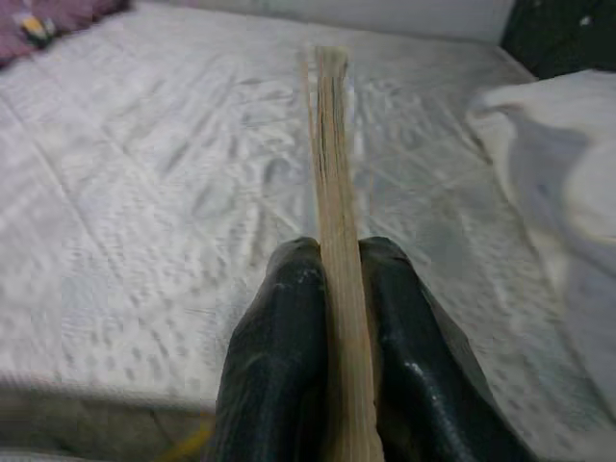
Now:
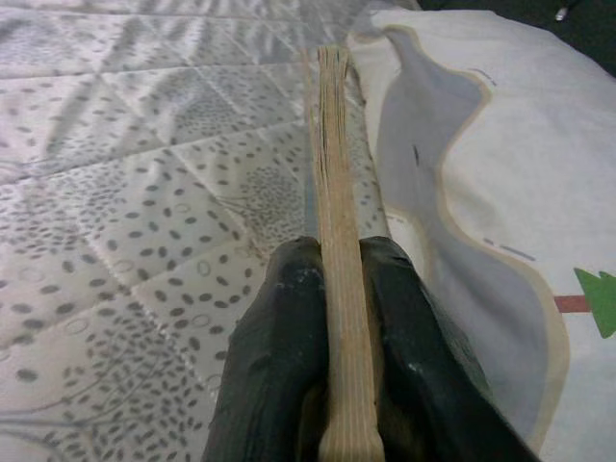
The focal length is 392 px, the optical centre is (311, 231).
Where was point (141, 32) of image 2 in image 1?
hidden
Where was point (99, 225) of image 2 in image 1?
hidden
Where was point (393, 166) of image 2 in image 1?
[526, 202]
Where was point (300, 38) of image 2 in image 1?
[427, 124]
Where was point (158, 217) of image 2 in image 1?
hidden
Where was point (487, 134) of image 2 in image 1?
[595, 166]
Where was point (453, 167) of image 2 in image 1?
[573, 193]
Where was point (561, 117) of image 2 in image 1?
out of view
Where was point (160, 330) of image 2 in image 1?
hidden
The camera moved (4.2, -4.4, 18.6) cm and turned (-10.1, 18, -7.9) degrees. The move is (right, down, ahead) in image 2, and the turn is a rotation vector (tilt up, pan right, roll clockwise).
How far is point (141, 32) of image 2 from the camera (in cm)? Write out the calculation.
Match in image 1: hidden, so can't triangulate
Depth ≈ 40.7 cm
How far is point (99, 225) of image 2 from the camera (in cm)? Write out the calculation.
Match in image 1: hidden, so can't triangulate
Depth ≈ 25.0 cm
